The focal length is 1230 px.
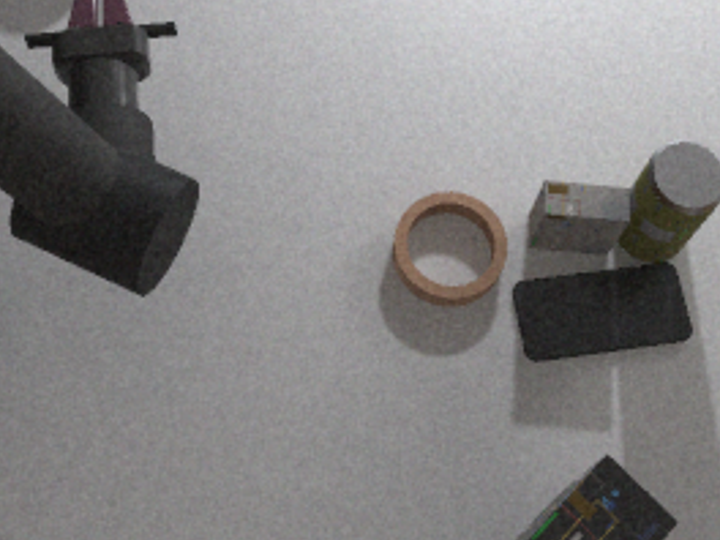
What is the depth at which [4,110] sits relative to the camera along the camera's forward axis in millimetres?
798

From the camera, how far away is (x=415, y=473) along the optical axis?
39.78 inches

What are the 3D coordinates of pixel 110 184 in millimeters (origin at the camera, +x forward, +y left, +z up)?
(869, 175, 61)

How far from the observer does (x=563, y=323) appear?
3.450 feet

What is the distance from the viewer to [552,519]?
2.723 feet

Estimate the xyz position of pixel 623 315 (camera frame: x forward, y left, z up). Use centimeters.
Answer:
(105.7, -22.6, -3.8)

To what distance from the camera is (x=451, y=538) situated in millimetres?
995

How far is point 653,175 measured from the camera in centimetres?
97.8

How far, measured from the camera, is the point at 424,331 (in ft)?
3.447

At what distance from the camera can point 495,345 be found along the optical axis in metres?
1.050
